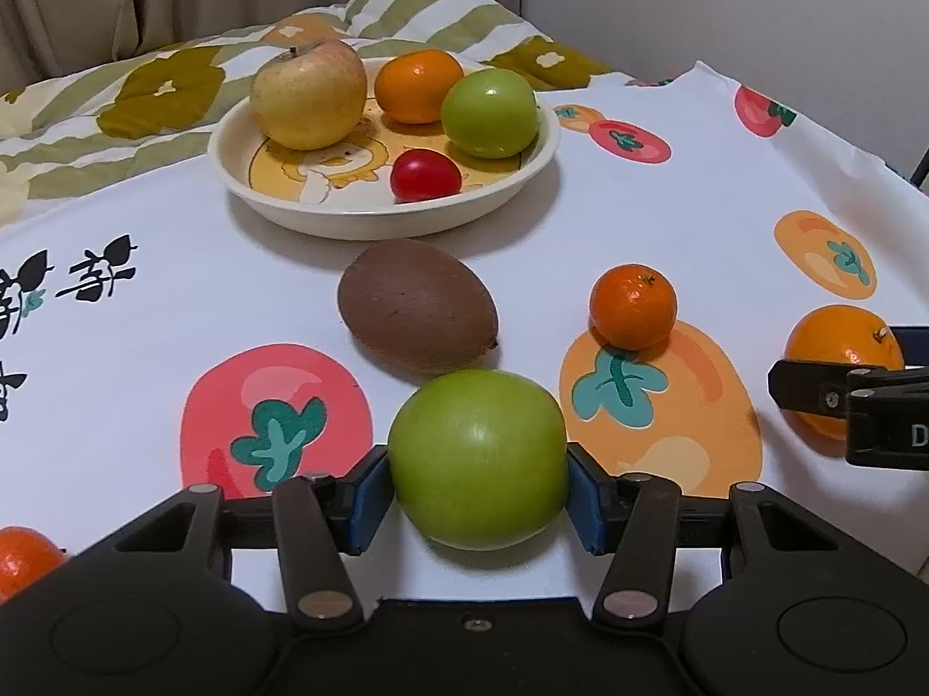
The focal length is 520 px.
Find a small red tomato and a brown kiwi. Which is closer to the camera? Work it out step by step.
Small red tomato: at (421, 175), depth ≈ 23.8 cm
Brown kiwi: at (409, 300), depth ≈ 18.2 cm
Compare the depths: 18.2 < 23.8
Closer to the camera: brown kiwi
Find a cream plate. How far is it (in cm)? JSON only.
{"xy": [355, 178], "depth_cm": 27.3}
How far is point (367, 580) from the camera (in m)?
0.146
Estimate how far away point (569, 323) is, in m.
0.222
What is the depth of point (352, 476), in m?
0.117
